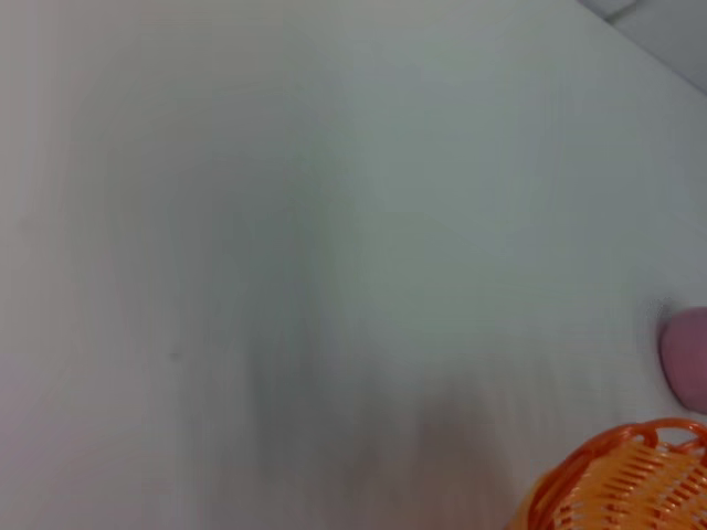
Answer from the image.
Report the depth value at the surface at column 137, row 390. (in millimeters) A rough figure will do. Return JSON.
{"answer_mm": 171}
Report the depth value at the surface at column 257, row 468. (in millimeters) A rough figure will do. Return JSON.
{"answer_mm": 186}
Report the depth value at the surface at column 188, row 374. (in millimeters) A rough figure will do. Return JSON.
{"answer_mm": 181}
Report the depth value at the surface at column 463, row 230. (in millimeters) A rough figure will do. Return JSON.
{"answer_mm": 282}
Report the depth value at the surface at column 685, row 340. (in millimeters) A rough figure will do. Return JSON.
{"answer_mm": 358}
Report the depth value at the surface at column 62, row 247. (in millimeters) A rough figure will do. Return JSON.
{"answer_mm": 169}
Depth of the surface at column 361, row 315 from the viewer? (in millimeters) A rough figure will do. Return JSON.
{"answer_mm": 228}
Estimate, in the real 3D scene, the distance from the surface at column 257, row 468 to the surface at column 62, row 247. (in millimeters) A rough figure will do. Return JSON.
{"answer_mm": 78}
